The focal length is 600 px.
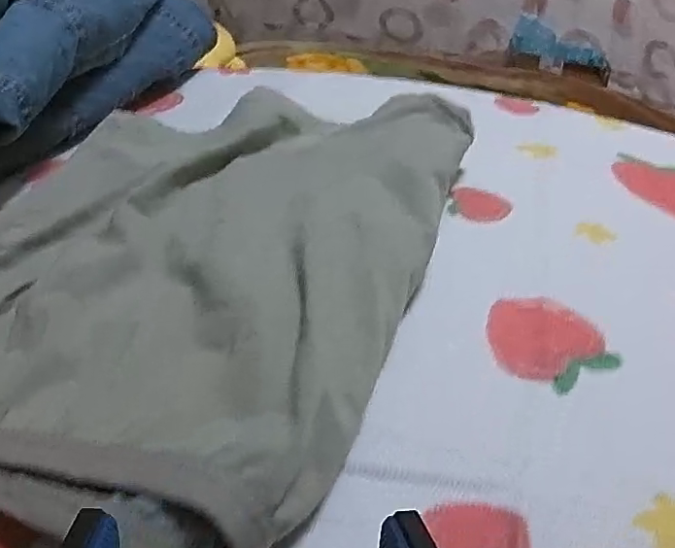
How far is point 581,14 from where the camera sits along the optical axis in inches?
72.76

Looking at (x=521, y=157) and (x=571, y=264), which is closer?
(x=571, y=264)

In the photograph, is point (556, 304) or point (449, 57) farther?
point (449, 57)

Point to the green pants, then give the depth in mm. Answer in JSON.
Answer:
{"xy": [196, 313], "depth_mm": 205}

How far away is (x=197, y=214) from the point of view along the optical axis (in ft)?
0.848

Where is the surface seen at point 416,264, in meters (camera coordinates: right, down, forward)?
(0.029, -0.004, 0.227)

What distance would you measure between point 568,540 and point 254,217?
16.5 centimetres

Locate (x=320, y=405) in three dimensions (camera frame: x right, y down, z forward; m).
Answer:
(-0.004, 0.035, 0.161)

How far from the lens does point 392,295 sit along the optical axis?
211mm

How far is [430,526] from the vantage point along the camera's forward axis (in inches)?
6.04

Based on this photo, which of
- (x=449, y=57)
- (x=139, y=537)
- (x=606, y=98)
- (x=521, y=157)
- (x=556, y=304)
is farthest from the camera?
(x=449, y=57)

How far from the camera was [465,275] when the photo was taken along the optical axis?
0.807 feet

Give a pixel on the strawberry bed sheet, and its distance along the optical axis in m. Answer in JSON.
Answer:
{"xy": [594, 216], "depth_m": 0.291}

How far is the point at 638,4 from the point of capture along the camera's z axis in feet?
5.721

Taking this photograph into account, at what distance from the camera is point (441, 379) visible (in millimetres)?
198

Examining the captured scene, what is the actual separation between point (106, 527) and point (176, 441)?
5.4 centimetres

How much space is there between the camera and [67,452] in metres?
0.146

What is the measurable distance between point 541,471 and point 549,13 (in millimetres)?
2081
